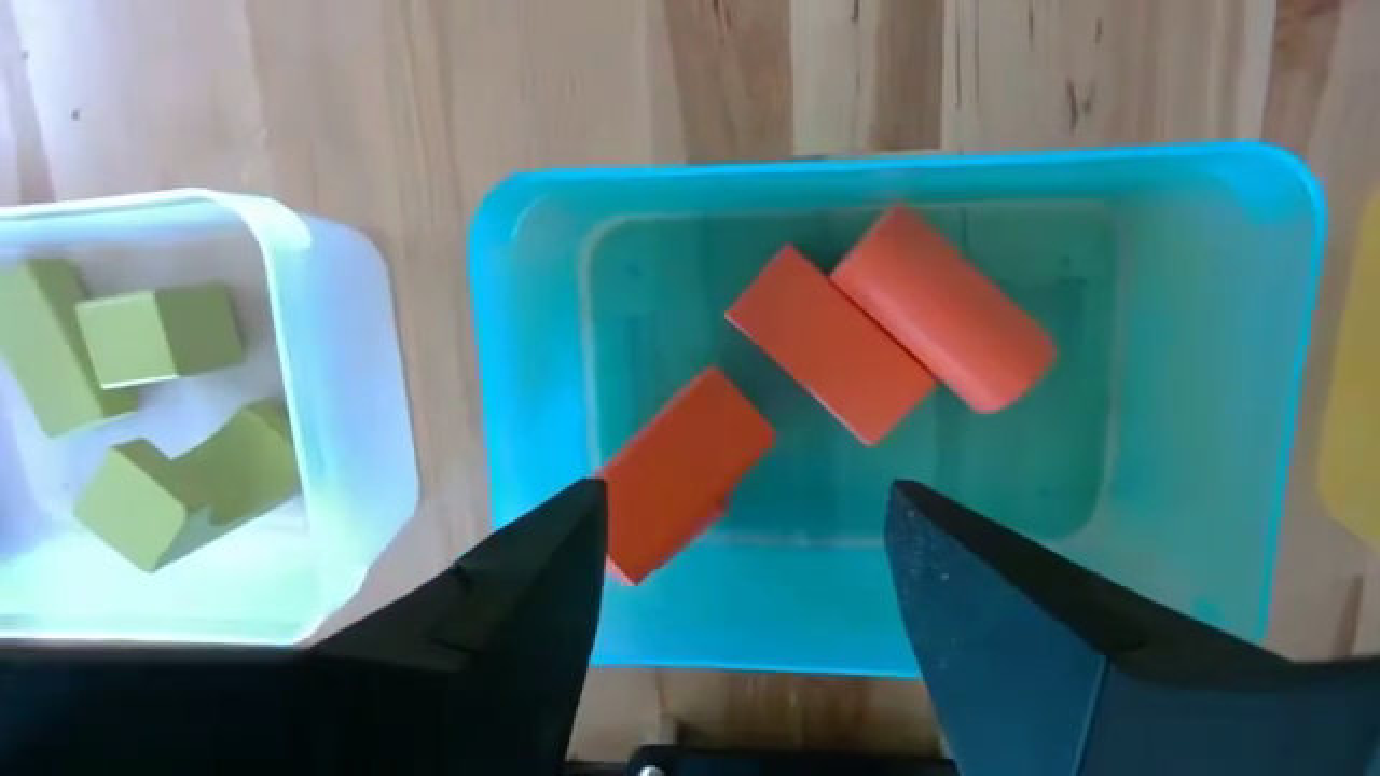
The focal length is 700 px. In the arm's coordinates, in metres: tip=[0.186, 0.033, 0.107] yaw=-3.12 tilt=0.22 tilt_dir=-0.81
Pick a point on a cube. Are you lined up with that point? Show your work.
Cube: at (160, 333)
Where the gripper would land: (784, 383)
Offset right in the image ~ -0.200 m
Offset up in the image ~ 0.019 m
Image right, in the arm's axes = (cos(yaw), sin(yaw)) = (cos(-3.12), sin(-3.12)) = (-1.000, -0.022)
Image up, in the arm's axes = (-sin(yaw), cos(yaw)) = (0.022, -1.000)
Move = offset right * image right + offset up * image up = -0.200 * (-1.000, -0.022) + 0.019 * (0.022, -1.000) = (0.200, -0.015) m
Target = tip + move = (0.186, 0.033) + (0.200, -0.015) = (0.386, 0.018) m
Length of the move = sqrt(0.200**2 + (-0.015)**2) = 0.201 m
Lined up (within 0.02 m)? 0.201 >= 0.02, so no
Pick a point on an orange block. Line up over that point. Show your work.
Orange block: at (792, 313)
Where the gripper would land: (784, 383)
Offset right in the image ~ 0.003 m
Offset up in the image ~ 0.025 m
Image right, in the arm's axes = (cos(yaw), sin(yaw)) = (cos(-3.12), sin(-3.12)) = (-1.000, -0.022)
Image up, in the arm's axes = (-sin(yaw), cos(yaw)) = (0.022, -1.000)
Move = offset right * image right + offset up * image up = 0.003 * (-1.000, -0.022) + 0.025 * (0.022, -1.000) = (-0.002, -0.025) m
Target = tip + move = (0.186, 0.033) + (-0.002, -0.025) = (0.184, 0.008) m
Length of the move = sqrt((-0.002)**2 + (-0.025)**2) = 0.025 m
Lined up to begin with (within 0.02 m)? 0.025 >= 0.02, so no
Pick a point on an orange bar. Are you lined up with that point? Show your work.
Orange bar: at (678, 466)
Where the gripper would land: (784, 383)
Offset right in the image ~ -0.028 m
Offset up in the image ~ -0.017 m
Image right, in the arm's axes = (cos(yaw), sin(yaw)) = (cos(-3.12), sin(-3.12)) = (-1.000, -0.022)
Image up, in the arm's axes = (-sin(yaw), cos(yaw)) = (0.022, -1.000)
Move = offset right * image right + offset up * image up = -0.028 * (-1.000, -0.022) + (-0.017) * (0.022, -1.000) = (0.028, 0.018) m
Target = tip + move = (0.186, 0.033) + (0.028, 0.018) = (0.214, 0.051) m
Length of the move = sqrt(0.028**2 + 0.018**2) = 0.033 m
Lined up (within 0.02 m)? 0.033 >= 0.02, so no
